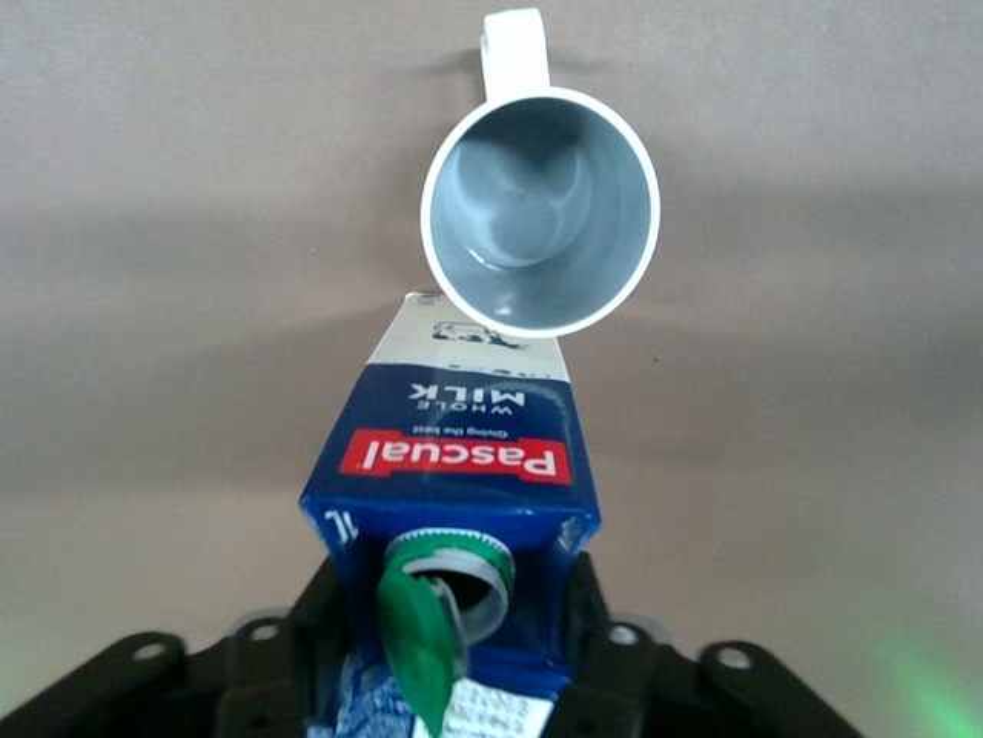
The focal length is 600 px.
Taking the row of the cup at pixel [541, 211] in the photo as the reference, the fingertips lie below it.
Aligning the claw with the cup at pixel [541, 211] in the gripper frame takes 3.1 cm to the right and 12.8 cm up.
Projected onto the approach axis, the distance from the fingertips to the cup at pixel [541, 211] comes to 12.4 cm.
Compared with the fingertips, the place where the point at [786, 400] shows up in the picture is higher.
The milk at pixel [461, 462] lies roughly 4.6 cm from the fingertips.
